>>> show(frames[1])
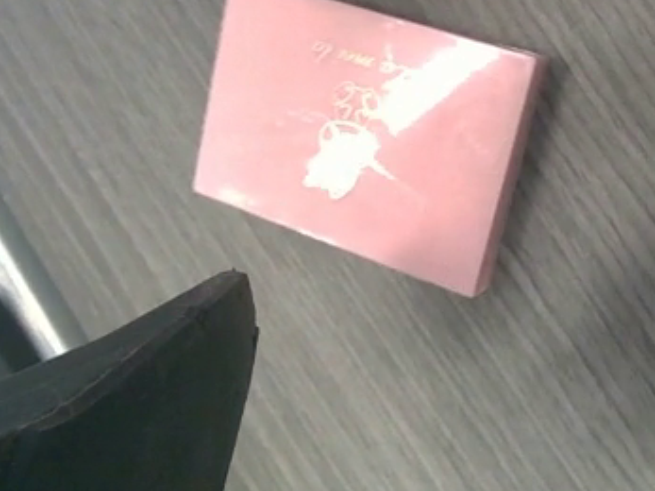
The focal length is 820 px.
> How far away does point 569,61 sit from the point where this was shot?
roughly 15.9 centimeters
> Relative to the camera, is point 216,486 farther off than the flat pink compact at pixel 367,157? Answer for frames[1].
no
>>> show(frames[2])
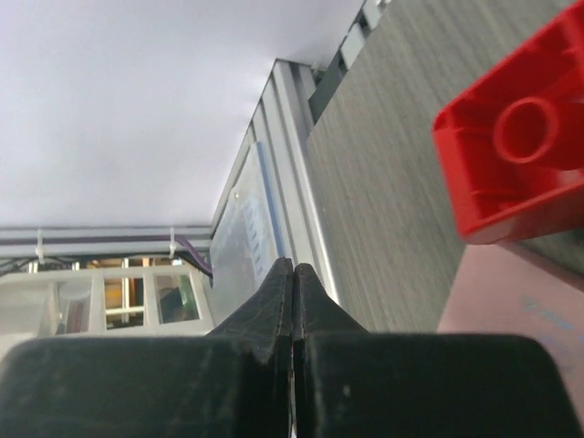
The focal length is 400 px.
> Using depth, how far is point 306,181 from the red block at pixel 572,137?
roughly 19.8 centimeters
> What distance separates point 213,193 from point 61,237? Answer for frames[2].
roughly 18.4 centimeters
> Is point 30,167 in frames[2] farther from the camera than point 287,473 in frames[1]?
yes
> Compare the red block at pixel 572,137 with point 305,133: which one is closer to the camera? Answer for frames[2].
the red block at pixel 572,137
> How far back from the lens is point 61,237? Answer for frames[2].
roughly 46.6 centimeters
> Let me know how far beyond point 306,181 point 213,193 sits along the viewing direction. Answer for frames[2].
roughly 21.1 centimeters
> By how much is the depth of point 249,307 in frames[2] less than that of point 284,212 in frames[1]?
9.1 centimeters
